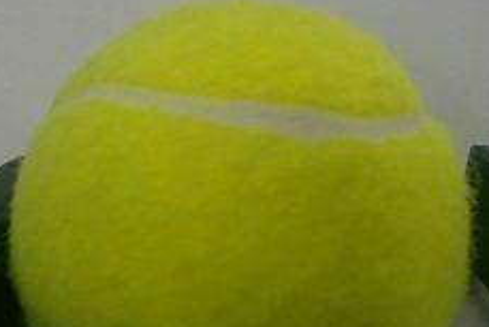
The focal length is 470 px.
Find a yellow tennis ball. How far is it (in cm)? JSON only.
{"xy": [240, 212], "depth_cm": 4.3}
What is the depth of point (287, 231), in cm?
4.3
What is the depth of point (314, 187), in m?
0.04
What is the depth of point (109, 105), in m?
0.05
